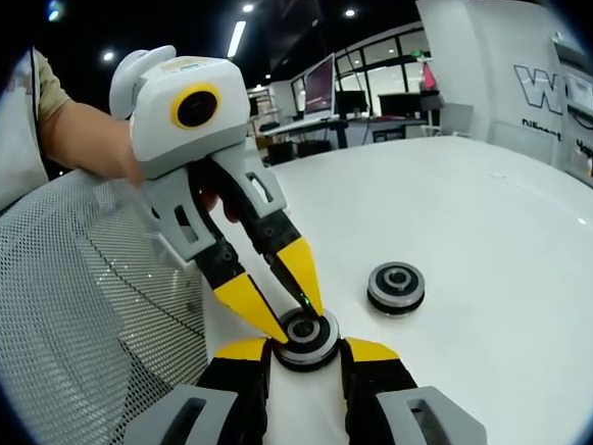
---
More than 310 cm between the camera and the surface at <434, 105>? no
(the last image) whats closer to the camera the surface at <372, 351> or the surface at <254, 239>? surface at <372, 351>
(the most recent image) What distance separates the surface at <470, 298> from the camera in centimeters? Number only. 12.0
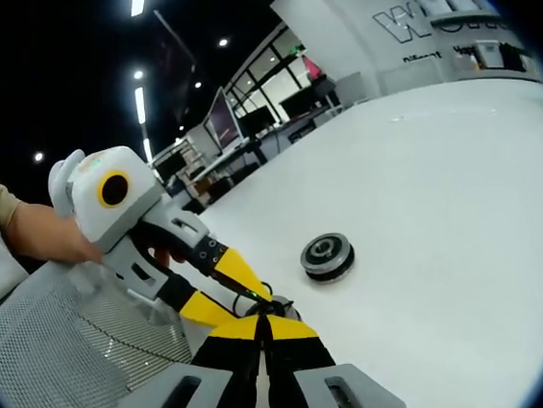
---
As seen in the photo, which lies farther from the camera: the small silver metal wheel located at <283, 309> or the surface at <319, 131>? surface at <319, 131>
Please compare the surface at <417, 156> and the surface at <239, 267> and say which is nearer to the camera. surface at <239, 267>
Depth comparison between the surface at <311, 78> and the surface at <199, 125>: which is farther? surface at <199, 125>
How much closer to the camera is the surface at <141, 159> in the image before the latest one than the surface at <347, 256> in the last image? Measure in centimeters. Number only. 6.3
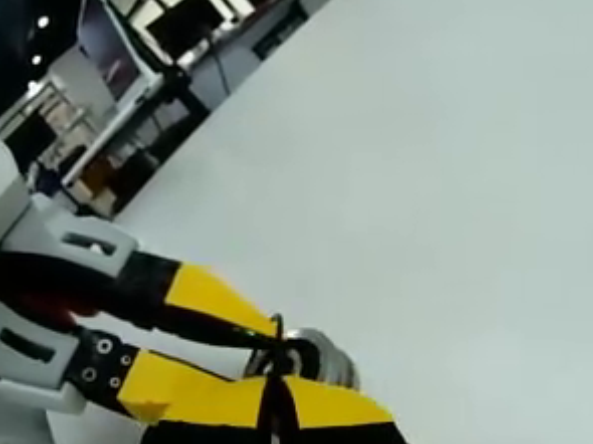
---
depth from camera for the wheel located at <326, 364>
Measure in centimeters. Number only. 14.2
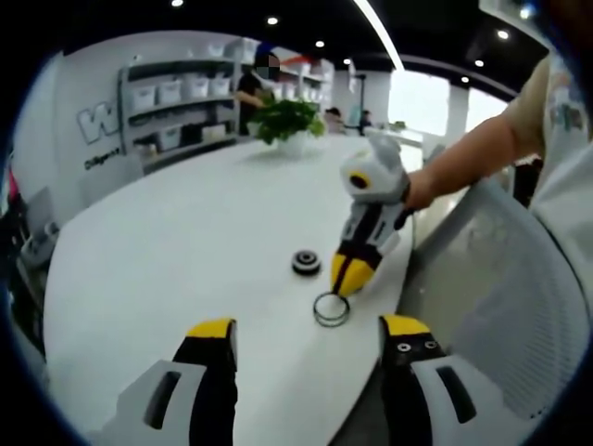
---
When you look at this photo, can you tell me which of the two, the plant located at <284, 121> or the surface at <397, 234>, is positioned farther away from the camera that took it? plant located at <284, 121>
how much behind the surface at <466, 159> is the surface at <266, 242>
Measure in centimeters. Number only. 14.4
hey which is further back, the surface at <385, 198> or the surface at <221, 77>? surface at <221, 77>
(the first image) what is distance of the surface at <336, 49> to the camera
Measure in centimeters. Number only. 291.5
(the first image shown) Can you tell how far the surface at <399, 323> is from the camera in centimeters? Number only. 12.4
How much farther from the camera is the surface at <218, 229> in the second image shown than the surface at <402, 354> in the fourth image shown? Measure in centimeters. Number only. 32.8
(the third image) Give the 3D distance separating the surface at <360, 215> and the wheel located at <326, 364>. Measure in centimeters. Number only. 10.3
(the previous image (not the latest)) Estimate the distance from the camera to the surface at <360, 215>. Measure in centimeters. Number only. 22.7
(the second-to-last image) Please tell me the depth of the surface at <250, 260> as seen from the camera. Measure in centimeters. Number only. 26.8
